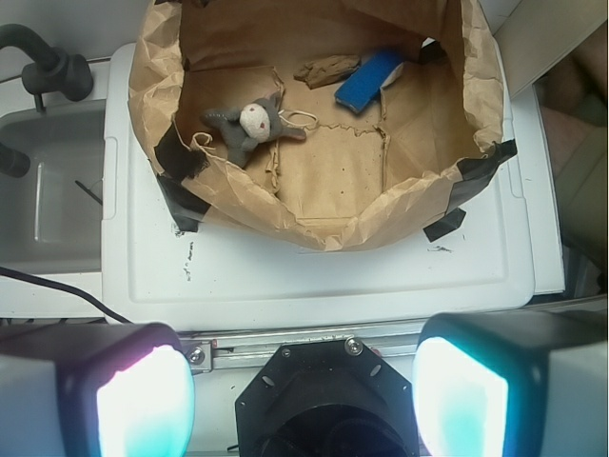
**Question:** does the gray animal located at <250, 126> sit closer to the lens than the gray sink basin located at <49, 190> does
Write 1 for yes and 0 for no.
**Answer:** 1

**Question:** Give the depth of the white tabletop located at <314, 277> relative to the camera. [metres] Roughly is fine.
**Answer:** 0.29 metres.

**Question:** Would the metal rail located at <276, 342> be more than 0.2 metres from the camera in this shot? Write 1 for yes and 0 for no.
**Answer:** 1

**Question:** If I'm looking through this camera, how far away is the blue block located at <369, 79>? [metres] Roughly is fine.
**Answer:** 0.28 metres.

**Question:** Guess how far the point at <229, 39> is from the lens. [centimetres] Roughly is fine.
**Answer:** 28 centimetres.

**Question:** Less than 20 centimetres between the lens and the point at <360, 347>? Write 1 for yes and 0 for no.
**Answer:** 0

